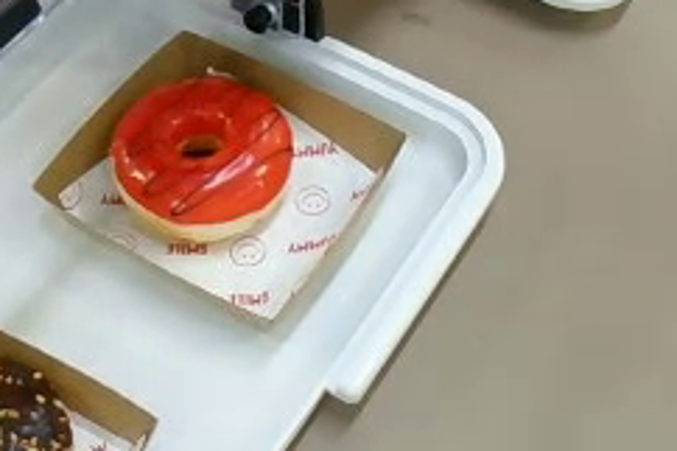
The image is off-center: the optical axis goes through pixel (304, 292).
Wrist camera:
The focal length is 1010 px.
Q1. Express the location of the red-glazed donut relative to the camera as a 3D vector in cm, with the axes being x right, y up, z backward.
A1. (-5.0, 7.1, -50.3)

